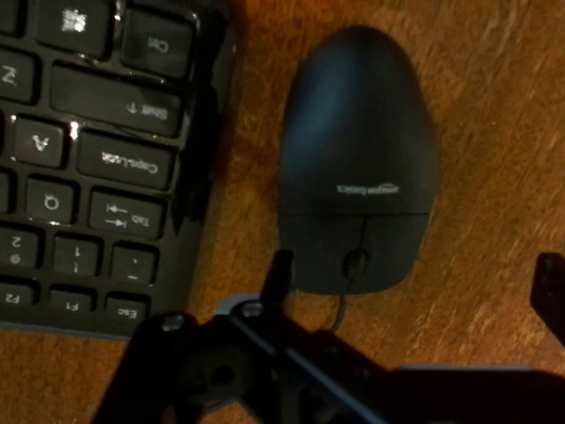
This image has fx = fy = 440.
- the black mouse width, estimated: 5.9 centimeters
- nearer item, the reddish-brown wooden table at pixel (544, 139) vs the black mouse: The black mouse
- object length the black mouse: 10.5 centimeters
